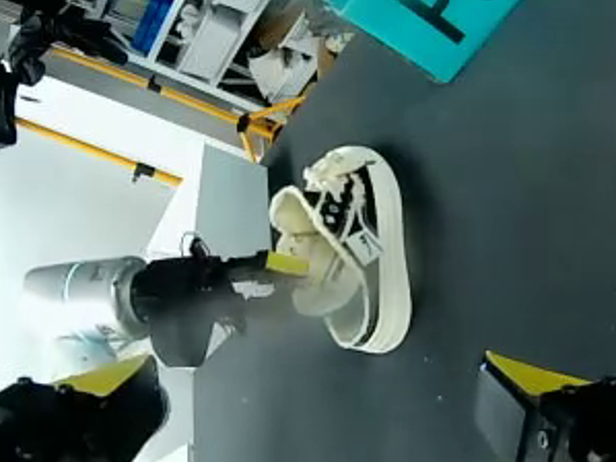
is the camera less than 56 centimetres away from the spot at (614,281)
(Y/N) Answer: Y
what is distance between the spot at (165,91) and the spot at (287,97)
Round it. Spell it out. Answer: Eighty-two centimetres
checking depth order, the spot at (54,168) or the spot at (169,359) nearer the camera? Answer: The spot at (169,359)
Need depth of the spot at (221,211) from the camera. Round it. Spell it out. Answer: Seventy-two centimetres
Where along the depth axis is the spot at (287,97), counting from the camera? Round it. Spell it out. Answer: Two hundred seventy centimetres
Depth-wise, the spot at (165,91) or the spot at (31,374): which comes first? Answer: The spot at (31,374)
